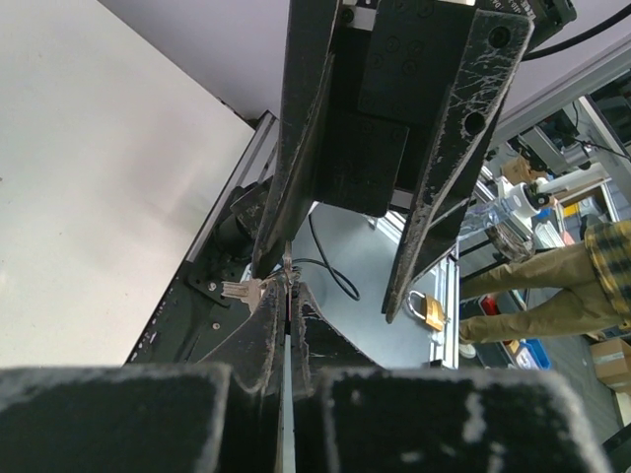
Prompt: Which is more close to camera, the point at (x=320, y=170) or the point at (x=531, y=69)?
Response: point at (x=320, y=170)

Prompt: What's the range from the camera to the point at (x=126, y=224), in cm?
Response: 53.6

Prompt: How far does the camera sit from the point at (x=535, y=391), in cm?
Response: 3.4

